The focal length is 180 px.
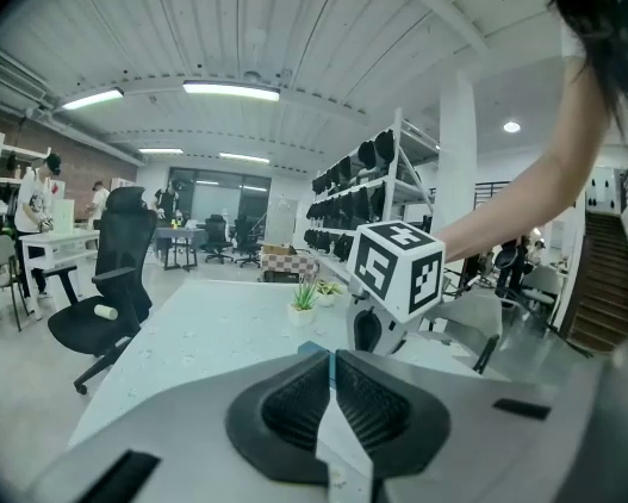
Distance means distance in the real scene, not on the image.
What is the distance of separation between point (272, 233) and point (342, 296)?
488.8cm

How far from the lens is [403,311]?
0.141 m

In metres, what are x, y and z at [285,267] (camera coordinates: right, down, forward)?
(-0.332, 0.185, 2.066)

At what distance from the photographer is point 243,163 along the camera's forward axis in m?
4.517

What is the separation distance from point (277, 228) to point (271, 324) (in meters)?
5.089

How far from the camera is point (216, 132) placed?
11.042 ft

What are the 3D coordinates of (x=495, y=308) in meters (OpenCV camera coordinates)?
(1.111, 0.341, 0.765)

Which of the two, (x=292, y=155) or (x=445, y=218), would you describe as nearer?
(x=445, y=218)

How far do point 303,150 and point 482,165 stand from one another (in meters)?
5.779

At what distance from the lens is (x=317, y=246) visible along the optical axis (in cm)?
239.0

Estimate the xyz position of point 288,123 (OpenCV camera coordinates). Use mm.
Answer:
(-496, -2379, 2969)

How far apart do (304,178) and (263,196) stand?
126.4cm

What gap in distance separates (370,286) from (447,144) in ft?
5.437

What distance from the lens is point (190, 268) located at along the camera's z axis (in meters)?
3.025

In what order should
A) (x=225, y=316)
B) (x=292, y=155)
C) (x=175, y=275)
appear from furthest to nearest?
(x=292, y=155) > (x=175, y=275) > (x=225, y=316)

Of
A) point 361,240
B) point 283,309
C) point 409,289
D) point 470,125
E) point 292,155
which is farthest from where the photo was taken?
point 292,155

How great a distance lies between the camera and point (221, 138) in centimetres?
361.8

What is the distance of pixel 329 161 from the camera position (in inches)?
176.47

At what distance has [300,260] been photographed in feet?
6.878

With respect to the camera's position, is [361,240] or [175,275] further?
[175,275]

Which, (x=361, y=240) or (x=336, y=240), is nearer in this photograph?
(x=361, y=240)

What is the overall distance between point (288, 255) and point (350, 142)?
2.821m

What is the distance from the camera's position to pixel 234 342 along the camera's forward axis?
0.312 m
